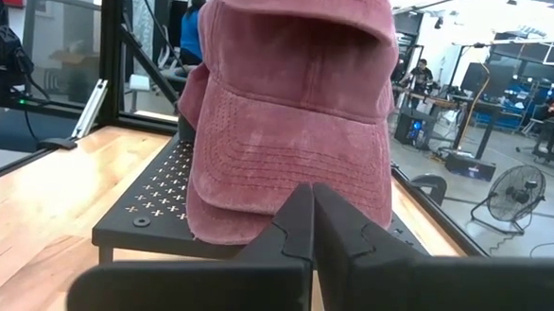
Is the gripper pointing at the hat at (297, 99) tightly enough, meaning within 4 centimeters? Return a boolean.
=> True
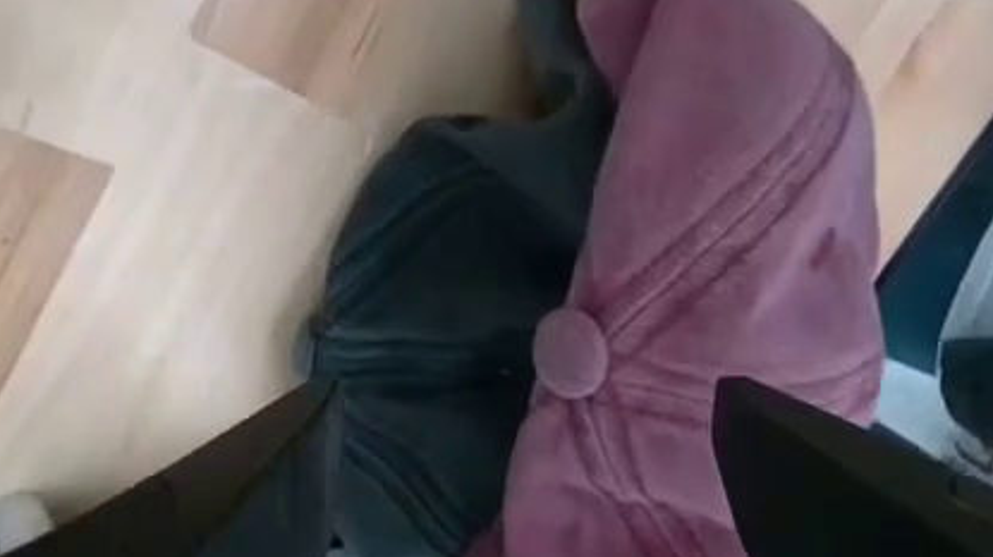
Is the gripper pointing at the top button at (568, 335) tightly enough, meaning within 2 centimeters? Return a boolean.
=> True
